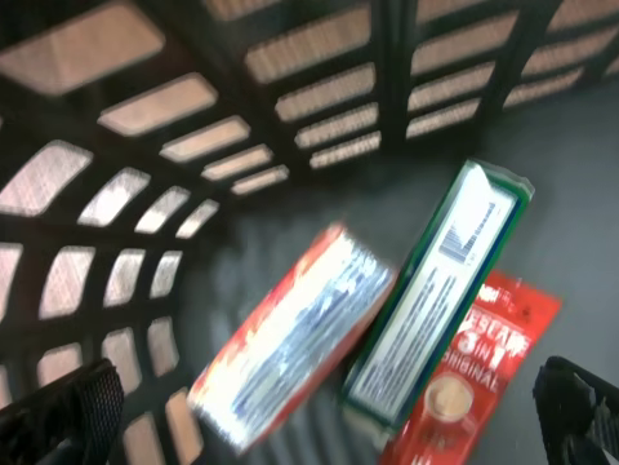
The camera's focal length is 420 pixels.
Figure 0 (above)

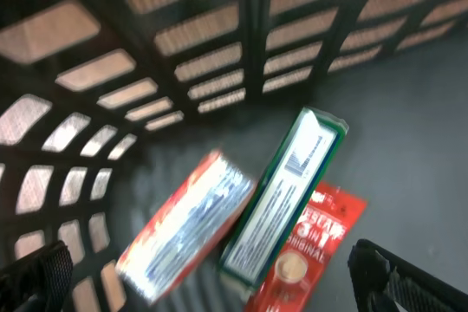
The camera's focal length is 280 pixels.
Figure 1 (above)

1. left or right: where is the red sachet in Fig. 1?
Right
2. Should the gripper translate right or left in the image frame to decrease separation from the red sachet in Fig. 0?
Right
